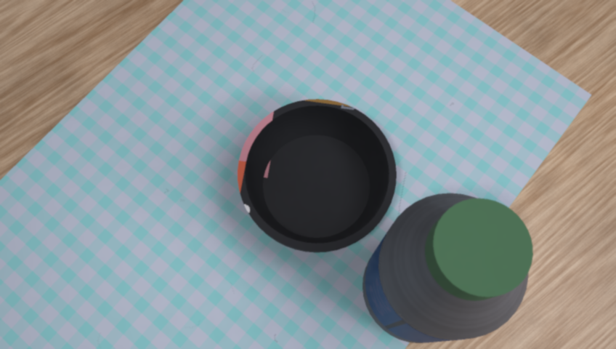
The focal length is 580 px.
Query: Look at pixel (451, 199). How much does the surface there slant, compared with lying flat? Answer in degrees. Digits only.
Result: 59
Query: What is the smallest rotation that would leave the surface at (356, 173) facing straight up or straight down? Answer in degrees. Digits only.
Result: 0
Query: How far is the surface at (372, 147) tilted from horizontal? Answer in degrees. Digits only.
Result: 73
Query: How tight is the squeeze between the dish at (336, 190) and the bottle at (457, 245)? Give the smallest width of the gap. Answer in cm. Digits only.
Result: 0.7
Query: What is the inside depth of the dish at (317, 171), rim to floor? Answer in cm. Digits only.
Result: 2.2
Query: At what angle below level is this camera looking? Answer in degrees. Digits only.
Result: 73
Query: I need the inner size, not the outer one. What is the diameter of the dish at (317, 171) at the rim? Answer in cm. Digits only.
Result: 6.8
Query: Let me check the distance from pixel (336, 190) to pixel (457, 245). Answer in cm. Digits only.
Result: 12.4
